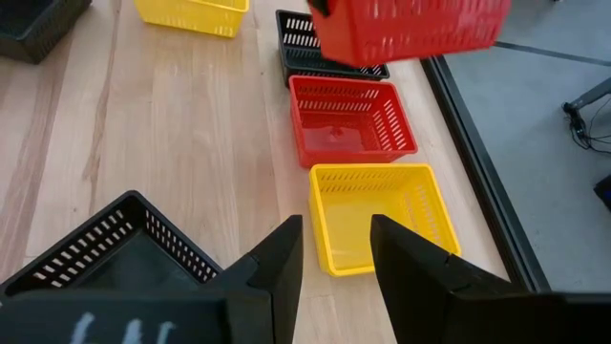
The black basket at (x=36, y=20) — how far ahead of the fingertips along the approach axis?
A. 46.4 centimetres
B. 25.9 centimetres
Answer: B.
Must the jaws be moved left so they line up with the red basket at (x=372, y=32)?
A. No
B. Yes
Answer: A.
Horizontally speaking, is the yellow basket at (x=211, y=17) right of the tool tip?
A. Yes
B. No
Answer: B.
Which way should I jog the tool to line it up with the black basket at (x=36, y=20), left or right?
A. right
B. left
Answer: B.
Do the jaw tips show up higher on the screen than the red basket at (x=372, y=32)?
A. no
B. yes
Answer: A.
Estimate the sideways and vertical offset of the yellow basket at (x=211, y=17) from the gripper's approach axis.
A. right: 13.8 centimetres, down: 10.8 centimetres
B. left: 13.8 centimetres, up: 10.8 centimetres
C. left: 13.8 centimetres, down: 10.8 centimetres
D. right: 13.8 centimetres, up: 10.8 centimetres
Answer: B.
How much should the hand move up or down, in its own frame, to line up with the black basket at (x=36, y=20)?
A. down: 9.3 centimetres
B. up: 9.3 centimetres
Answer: B.
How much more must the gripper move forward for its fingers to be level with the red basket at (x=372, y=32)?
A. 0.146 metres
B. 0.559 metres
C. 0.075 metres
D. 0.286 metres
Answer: A.
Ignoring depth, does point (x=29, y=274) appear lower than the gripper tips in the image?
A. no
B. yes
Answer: B.
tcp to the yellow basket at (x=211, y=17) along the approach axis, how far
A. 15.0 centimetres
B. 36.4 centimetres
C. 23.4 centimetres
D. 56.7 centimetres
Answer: B.
